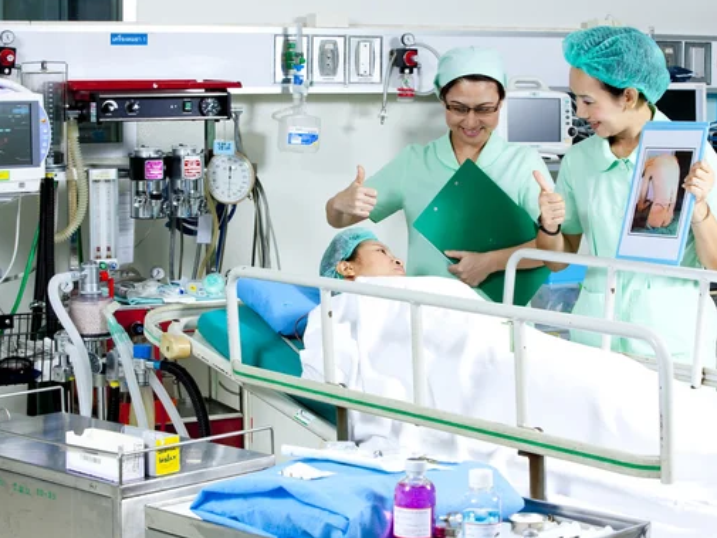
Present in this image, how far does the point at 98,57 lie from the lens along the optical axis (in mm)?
6642

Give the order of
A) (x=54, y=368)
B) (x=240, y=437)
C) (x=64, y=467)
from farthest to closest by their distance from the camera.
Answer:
(x=240, y=437)
(x=54, y=368)
(x=64, y=467)

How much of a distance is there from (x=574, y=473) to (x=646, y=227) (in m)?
1.01

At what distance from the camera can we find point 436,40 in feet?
24.1

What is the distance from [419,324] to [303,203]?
3.58m

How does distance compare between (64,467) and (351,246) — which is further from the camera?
(351,246)

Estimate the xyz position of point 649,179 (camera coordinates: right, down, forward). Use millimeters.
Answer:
(721, -222, 4674)

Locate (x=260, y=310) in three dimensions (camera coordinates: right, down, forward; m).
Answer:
(-0.25, 0.10, 4.76)

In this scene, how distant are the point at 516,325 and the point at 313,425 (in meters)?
0.83

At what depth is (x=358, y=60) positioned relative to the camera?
7.17m

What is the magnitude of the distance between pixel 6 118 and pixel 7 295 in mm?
1317

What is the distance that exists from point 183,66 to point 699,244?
2.72 metres

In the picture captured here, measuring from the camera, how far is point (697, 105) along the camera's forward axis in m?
7.67

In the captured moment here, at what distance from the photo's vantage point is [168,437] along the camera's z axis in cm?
362

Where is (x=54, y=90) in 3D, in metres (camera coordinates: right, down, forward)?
(-1.00, -0.59, 6.17)

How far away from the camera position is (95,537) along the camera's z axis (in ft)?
11.2

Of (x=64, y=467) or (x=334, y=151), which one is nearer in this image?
(x=64, y=467)

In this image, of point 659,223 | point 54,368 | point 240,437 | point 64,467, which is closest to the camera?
point 64,467

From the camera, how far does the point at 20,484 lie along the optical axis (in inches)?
143

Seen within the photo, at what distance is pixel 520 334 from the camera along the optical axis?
3606mm

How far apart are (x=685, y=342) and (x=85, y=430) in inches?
72.6

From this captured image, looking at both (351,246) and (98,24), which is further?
(98,24)

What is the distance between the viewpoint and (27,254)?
6.76m
